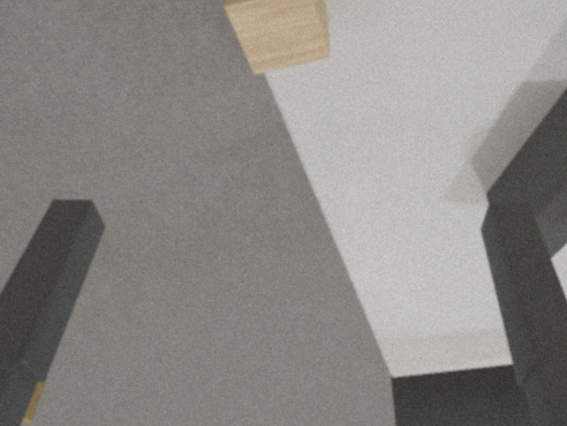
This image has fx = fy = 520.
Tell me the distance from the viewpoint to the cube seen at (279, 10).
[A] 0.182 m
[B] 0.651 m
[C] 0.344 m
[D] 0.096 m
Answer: [A] 0.182 m
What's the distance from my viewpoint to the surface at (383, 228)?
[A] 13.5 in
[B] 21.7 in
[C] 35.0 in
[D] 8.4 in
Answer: [A] 13.5 in
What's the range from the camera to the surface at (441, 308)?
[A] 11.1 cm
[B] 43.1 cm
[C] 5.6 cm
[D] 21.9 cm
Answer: [B] 43.1 cm
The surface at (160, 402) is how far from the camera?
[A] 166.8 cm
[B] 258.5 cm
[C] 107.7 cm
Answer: [B] 258.5 cm
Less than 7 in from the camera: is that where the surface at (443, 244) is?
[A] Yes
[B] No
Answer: [B] No
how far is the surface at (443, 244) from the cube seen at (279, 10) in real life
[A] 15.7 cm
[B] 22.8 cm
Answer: [B] 22.8 cm
